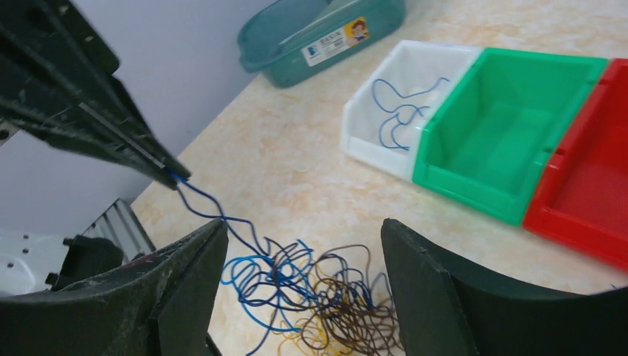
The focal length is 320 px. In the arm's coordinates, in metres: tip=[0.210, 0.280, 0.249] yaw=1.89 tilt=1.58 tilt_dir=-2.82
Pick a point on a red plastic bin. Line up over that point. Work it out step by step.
Red plastic bin: pixel (596, 188)
Going straight down, the gripper lands at: (408, 345)
Error right in the image: about 0.214 m
Error up in the image: about 0.119 m
Image right, in the arm's axes = (cos(yaw), sin(yaw)) = (cos(1.89), sin(1.89)) = (-0.314, 0.949)
Image up, in the arm's axes = (-sin(yaw), cos(yaw)) = (-0.949, -0.314)
Move = error right * image right + error up * image up = 0.214 * (-0.314, 0.949) + 0.119 * (-0.949, -0.314) = (-0.180, 0.166) m
Target = tip + move = (0.210, 0.280) + (-0.180, 0.166) = (0.030, 0.446) m
Distance to move = sqrt((-0.180)^2 + 0.166^2) = 0.245 m
Already lined up (within 0.02 m)? 0.245 >= 0.02, so no
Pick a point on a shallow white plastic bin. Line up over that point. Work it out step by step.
Shallow white plastic bin: pixel (391, 107)
Going straight down, the gripper lands at: (408, 345)
Error right in the image: about 0.042 m (measured in the arm's xy plane; from this camera angle, the point appears left of the landing spot)
Error up in the image: about 0.312 m
Image right, in the arm's axes = (cos(yaw), sin(yaw)) = (cos(1.89), sin(1.89)) = (-0.314, 0.949)
Image up, in the arm's axes = (-sin(yaw), cos(yaw)) = (-0.949, -0.314)
Move = error right * image right + error up * image up = 0.042 * (-0.314, 0.949) + 0.312 * (-0.949, -0.314) = (-0.309, -0.058) m
Target = tip + move = (0.210, 0.280) + (-0.309, -0.058) = (-0.099, 0.222) m
Distance to move = sqrt((-0.309)^2 + (-0.058)^2) = 0.314 m
Already lined up (within 0.02 m)? 0.314 >= 0.02, so no
